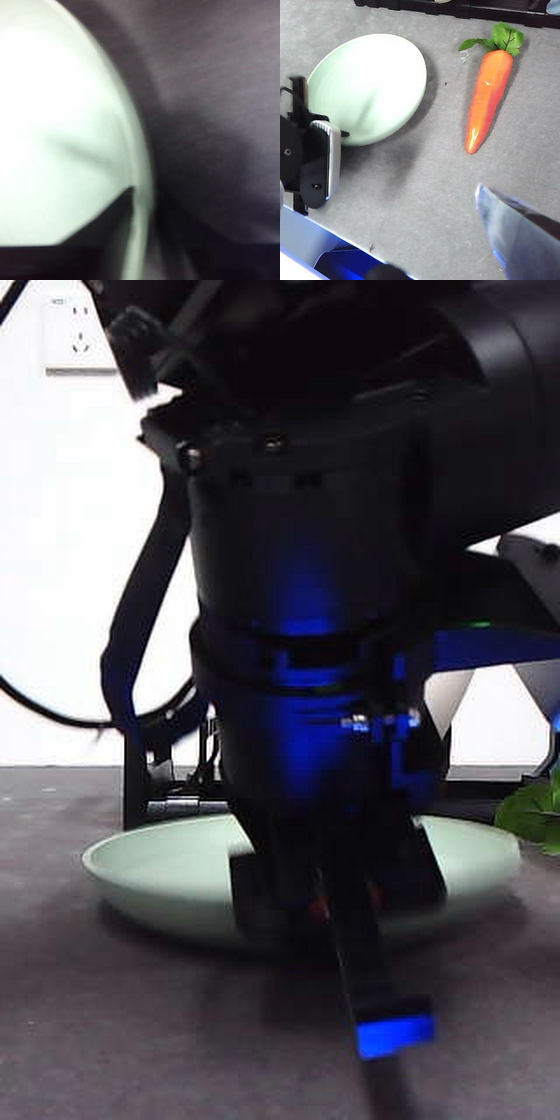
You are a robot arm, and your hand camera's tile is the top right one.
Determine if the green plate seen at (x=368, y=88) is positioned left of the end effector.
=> yes
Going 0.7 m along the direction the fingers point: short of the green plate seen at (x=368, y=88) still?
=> no
